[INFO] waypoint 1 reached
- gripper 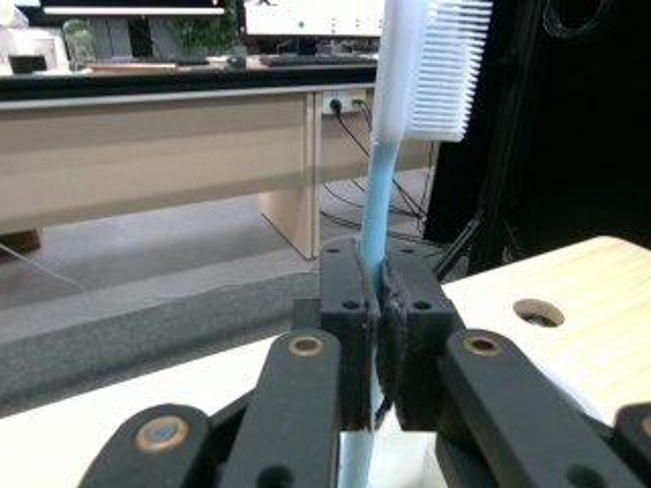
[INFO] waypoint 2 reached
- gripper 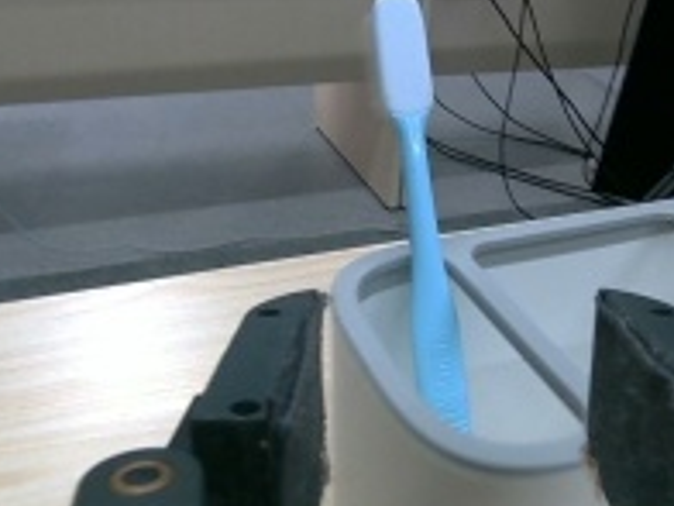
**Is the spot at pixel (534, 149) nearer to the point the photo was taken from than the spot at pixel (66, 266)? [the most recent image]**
no

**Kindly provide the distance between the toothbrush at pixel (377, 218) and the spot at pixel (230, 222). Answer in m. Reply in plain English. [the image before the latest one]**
Roughly 2.14 m.

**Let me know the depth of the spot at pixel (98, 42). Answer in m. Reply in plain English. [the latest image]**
Approximately 1.41 m.

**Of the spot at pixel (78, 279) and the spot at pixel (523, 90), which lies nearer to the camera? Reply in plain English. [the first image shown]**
Should be the spot at pixel (523, 90).

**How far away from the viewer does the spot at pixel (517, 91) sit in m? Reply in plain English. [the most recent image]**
I'd estimate 2.10 m.

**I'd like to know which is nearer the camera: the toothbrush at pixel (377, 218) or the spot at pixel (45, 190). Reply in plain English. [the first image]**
The toothbrush at pixel (377, 218) is closer to the camera.

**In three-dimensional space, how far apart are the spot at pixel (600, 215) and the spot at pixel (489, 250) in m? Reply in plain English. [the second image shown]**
Around 0.04 m.

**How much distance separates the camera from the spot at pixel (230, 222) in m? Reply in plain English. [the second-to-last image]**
The depth is 2.17 m.

